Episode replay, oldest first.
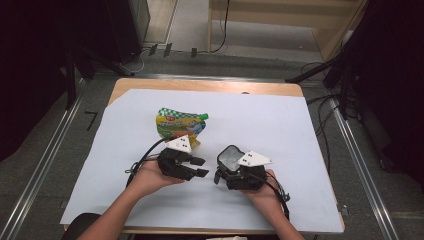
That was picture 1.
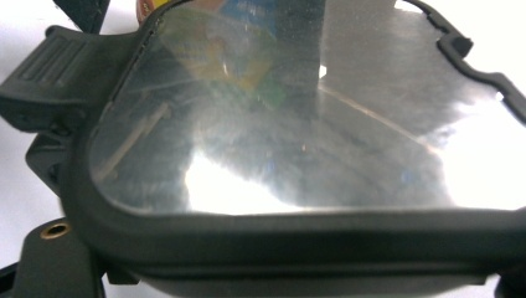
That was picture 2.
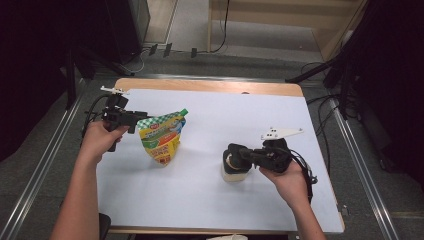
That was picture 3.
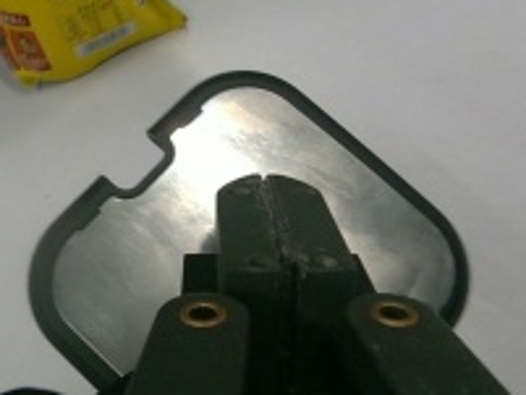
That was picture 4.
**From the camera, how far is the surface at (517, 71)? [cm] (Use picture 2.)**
19

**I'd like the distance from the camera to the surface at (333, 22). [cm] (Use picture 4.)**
30

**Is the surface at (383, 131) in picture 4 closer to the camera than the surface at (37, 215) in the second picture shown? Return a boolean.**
False

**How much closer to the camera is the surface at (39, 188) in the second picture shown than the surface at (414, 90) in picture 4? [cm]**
13

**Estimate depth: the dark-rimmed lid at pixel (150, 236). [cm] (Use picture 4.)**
24

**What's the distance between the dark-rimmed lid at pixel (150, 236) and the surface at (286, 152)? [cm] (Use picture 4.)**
7

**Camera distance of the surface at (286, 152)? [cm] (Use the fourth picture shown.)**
26

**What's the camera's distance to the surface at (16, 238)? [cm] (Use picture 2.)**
12

